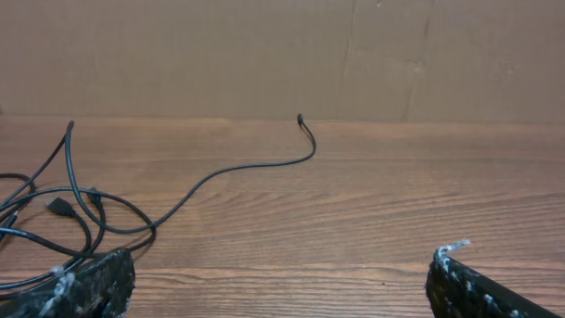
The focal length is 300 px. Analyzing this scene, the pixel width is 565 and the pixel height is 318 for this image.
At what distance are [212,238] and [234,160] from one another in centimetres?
16.4

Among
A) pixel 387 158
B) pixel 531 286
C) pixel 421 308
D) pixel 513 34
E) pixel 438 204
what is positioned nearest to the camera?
pixel 421 308

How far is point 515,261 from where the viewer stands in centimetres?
31.1

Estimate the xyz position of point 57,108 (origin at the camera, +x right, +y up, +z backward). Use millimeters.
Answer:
(-440, 100, -587)

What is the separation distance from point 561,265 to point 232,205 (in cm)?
36.6

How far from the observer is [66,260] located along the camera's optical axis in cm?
29.4

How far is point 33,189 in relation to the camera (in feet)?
1.279

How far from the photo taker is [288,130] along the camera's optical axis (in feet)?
1.880

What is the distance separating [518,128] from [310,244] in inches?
22.41

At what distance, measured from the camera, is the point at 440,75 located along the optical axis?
59.7 centimetres

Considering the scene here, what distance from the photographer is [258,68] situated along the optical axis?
57.0cm

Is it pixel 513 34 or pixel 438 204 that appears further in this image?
pixel 513 34

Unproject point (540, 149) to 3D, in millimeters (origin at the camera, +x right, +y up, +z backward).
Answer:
(469, 17, -538)

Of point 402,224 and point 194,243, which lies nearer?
point 194,243

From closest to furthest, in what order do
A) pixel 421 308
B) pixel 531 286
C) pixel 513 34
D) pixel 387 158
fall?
pixel 421 308
pixel 531 286
pixel 387 158
pixel 513 34

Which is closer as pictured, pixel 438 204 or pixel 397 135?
pixel 438 204

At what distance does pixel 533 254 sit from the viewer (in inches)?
12.64

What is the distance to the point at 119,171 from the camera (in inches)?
17.16

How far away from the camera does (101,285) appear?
0.258 feet

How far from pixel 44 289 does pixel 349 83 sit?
1.929ft

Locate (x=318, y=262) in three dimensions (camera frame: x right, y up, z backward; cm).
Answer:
(3.7, -10.5, -30.4)

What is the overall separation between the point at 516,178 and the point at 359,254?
0.316 meters

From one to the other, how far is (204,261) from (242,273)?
41 mm
